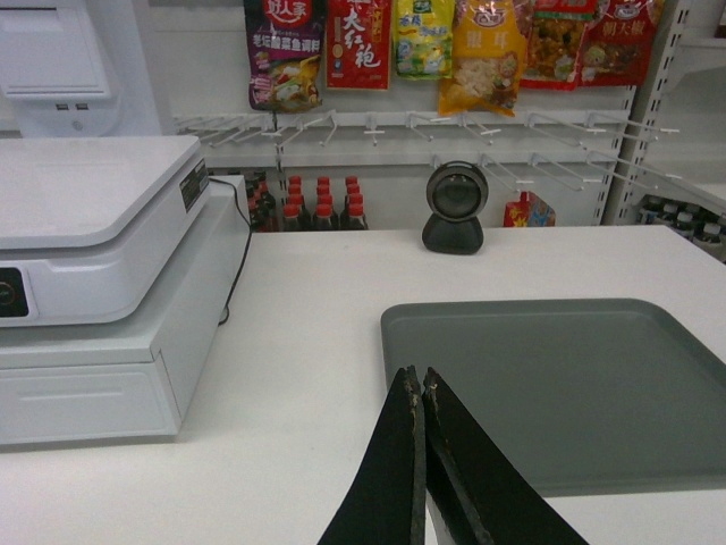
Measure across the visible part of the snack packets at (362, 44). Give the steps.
True size ≈ 13.9 cm
Edge pixels: (326, 43), (390, 45)
Size in pixels = √((390 - 326)² + (45 - 43)²) = 64 px
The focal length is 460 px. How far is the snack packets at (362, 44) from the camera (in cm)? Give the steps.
Depth = focal length · true size / size in pixels = 460 · 13.9 / 64 = 99.9 cm
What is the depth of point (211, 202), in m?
0.592
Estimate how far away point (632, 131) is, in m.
1.170
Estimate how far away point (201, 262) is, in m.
0.468
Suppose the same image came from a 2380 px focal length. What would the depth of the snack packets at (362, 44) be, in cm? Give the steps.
Depth = focal length · true size / size in pixels = 2380 · 13.9 / 64 = 516.9 cm
